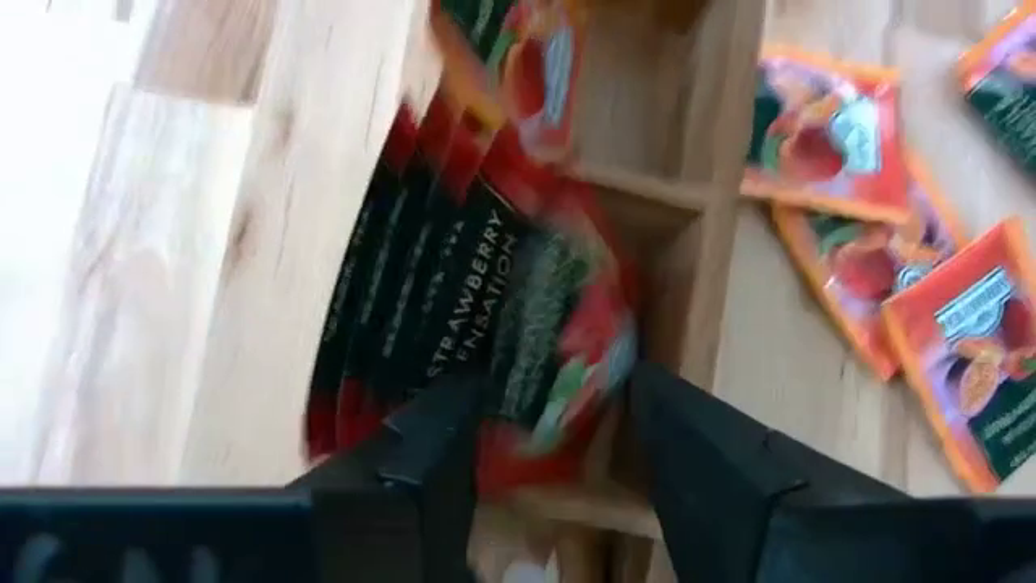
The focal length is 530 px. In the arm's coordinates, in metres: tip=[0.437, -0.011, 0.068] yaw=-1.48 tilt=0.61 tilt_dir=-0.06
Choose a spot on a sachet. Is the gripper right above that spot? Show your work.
Sachet: pixel (557, 331)
Spot straight below the gripper: (562, 390)
Offset right in the image ~ -0.002 m
Offset up in the image ~ 0.012 m
Image right, in the arm's axes = (cos(yaw), sin(yaw)) = (cos(-1.48), sin(-1.48)) = (0.091, -0.996)
Image up, in the arm's axes = (-sin(yaw), cos(yaw)) = (0.996, 0.091)
Move = offset right * image right + offset up * image up = -0.002 * (0.091, -0.996) + 0.012 * (0.996, 0.091) = (0.012, 0.003) m
New position = tip + move = (0.437, -0.011) + (0.012, 0.003) = (0.449, -0.008) m
Length of the move = sqrt(0.012**2 + 0.003**2) = 0.012 m
Lined up (within 0.02 m)? 0.012 < 0.02, so yes
